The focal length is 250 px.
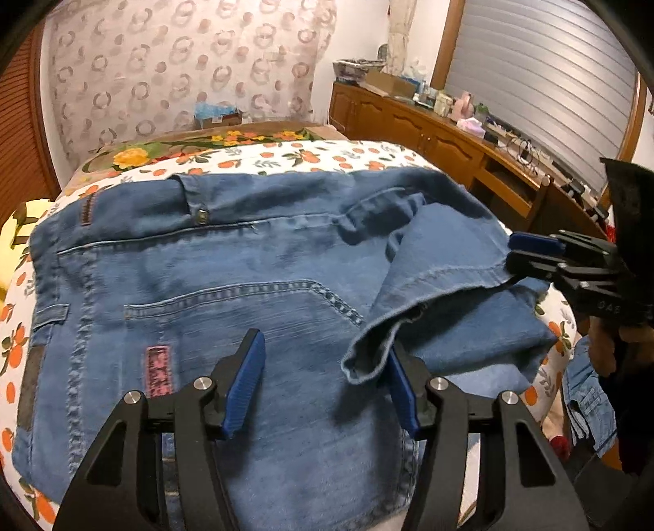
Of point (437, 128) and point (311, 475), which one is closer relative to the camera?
point (311, 475)

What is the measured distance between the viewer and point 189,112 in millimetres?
1381

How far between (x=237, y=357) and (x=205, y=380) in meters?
0.02

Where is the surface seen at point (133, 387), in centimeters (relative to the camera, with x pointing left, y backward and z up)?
(9.7, -9.5, -5.8)

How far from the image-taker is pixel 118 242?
13.1 centimetres

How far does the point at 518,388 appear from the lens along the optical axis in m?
0.10

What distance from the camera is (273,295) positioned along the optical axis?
14.0 centimetres

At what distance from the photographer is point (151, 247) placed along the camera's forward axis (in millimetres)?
144

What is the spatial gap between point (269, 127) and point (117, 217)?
130.4cm

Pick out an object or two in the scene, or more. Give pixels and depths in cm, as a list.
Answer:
- hem (364, 364): 10.5 cm
- cluttered wooden sideboard (429, 135): 118.9 cm
- floral blanket (172, 149): 88.3 cm

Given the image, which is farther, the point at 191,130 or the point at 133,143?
the point at 191,130

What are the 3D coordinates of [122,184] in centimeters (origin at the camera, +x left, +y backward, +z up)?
(14.4, -13.5, 6.6)

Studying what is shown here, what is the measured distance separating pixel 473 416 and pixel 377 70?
6.931 ft

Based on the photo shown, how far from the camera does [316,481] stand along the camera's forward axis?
84mm

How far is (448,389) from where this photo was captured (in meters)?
0.07

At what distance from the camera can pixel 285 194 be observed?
19.4cm

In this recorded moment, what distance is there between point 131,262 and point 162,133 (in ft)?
6.33

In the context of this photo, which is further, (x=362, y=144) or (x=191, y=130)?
(x=191, y=130)
